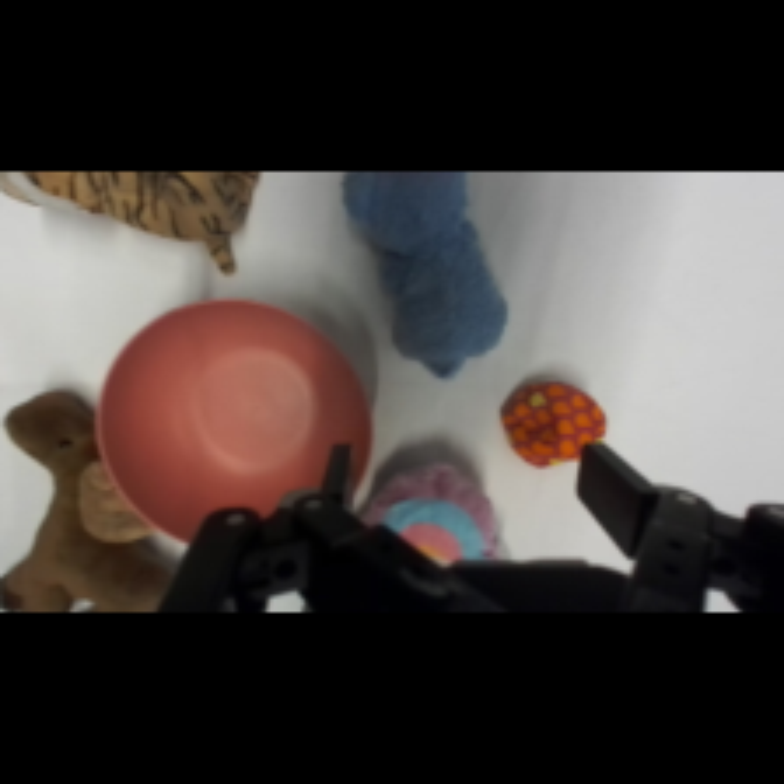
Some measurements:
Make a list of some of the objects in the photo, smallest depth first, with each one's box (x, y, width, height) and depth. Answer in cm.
tiger striped plush toy: [0, 172, 259, 101], 24.2 cm
blue plush toy: [343, 172, 165, 206], 27.2 cm
purple plush toy: [364, 466, 133, 101], 29.6 cm
orange patterned ball: [500, 382, 106, 87], 29.9 cm
brown plush toy: [0, 392, 172, 220], 30.3 cm
pink bowl: [98, 301, 273, 241], 32.5 cm

